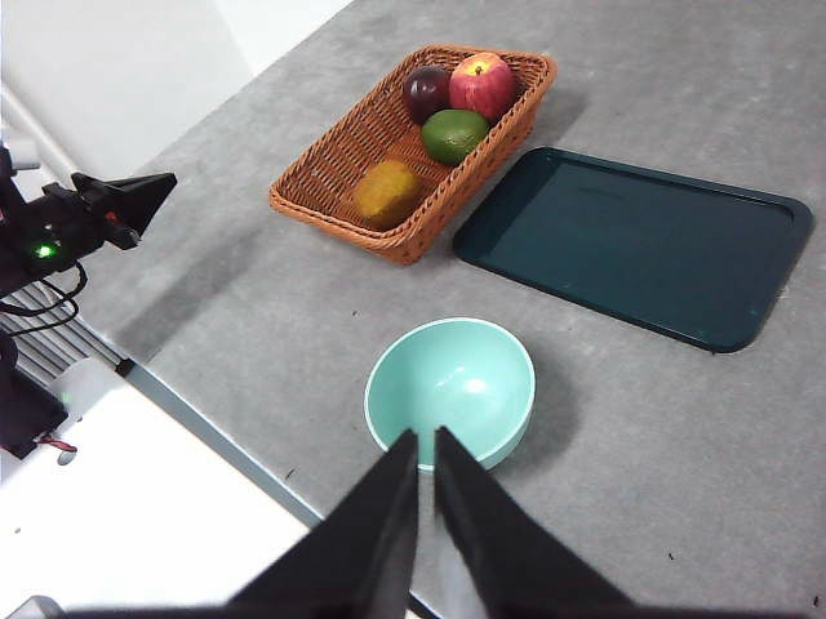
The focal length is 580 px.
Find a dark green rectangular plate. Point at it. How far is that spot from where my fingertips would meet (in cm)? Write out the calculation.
Where the fingertips would meet: pixel (428, 447), depth ≈ 12.3 cm
Dark green rectangular plate: pixel (634, 243), depth ≈ 50.0 cm
Forward = object depth − fingertip depth = 50.0 − 12.3 = 37.7 cm
Right of the fingertips ≈ 18.0 cm
Down from the fingertips ≈ -8.5 cm
Total distance = √(forward² + right² + down²) = √(37.7² + 18.0² + (-8.5)²) = 42.6 cm
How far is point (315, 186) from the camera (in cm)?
63.0
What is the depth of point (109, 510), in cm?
48.0
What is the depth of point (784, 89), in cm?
57.1
